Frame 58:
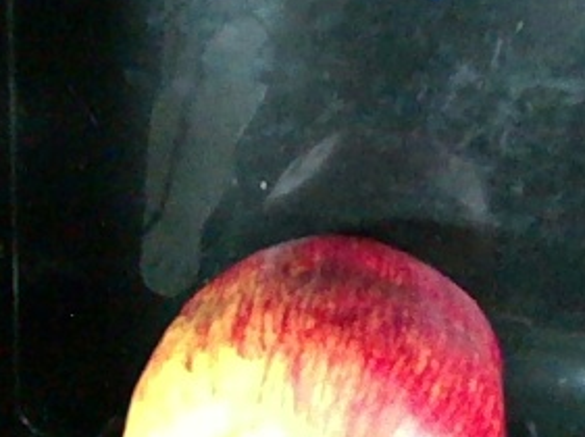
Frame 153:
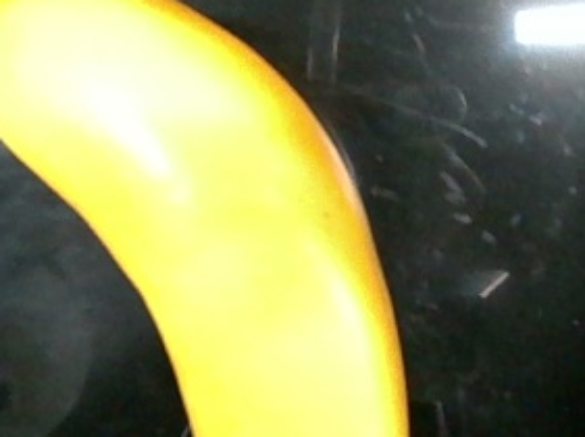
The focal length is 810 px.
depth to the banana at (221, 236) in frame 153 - 10.8 cm
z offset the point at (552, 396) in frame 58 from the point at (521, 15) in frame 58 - 2.9 cm
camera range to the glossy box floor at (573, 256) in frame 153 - 16.6 cm
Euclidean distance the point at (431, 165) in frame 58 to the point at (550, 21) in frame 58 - 3.9 cm
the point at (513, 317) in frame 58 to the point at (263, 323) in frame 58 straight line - 7.3 cm
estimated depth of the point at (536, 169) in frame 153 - 16.4 cm
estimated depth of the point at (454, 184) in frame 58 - 17.6 cm
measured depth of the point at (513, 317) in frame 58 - 18.4 cm
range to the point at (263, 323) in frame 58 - 13.6 cm
